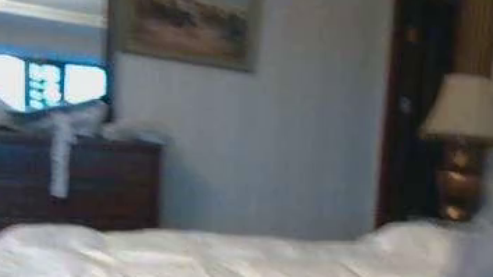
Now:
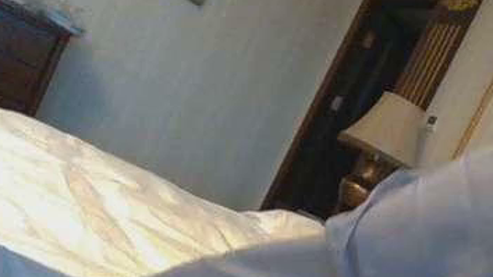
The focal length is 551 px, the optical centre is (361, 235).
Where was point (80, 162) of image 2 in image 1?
[210, 252]
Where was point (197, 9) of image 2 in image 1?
[251, 76]
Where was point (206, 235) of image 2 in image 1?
[336, 275]
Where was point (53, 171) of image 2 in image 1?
[195, 269]
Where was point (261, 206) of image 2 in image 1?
[373, 227]
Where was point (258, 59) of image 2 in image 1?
[320, 96]
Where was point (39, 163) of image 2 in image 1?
[182, 266]
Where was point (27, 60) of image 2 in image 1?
[137, 182]
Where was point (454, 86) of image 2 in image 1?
out of view
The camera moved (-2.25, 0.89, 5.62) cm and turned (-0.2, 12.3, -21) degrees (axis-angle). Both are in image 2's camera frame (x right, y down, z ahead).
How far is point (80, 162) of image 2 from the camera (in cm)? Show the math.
In image 1: (210, 252)
Lens distortion: small
Without the rotation = (210, 252) rotated by (0.2, -12.3, 21) degrees = (80, 169)
Disparity in y = 169 - 162 = 7 px, too small to triangulate
Depth by eye ≈ 121.5 cm
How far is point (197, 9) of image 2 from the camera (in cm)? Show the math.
In image 1: (251, 76)
Lens distortion: small
Without the rotation = (251, 76) rotated by (0.2, -12.3, 21) degrees = (194, 12)
Disparity in x = 194 - 197 = -3 px, too small to triangulate
Depth by eye ≈ 330.1 cm
